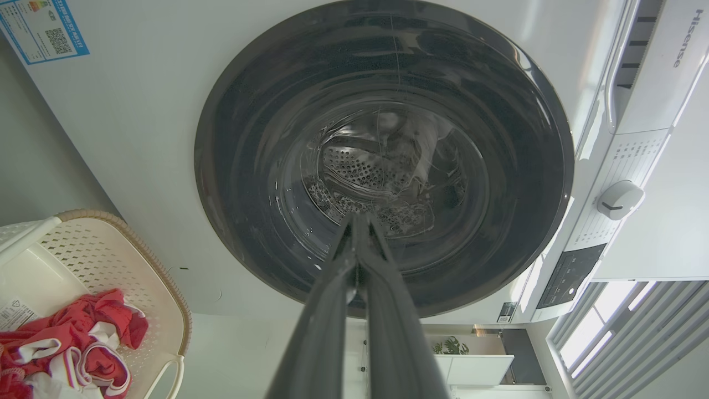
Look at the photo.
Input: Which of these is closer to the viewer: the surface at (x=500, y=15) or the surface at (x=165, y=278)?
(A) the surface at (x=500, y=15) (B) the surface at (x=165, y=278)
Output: (A) the surface at (x=500, y=15)
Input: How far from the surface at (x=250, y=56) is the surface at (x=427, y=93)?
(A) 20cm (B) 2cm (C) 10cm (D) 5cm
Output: (A) 20cm
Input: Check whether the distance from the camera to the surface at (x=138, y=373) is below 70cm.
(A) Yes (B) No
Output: (A) Yes
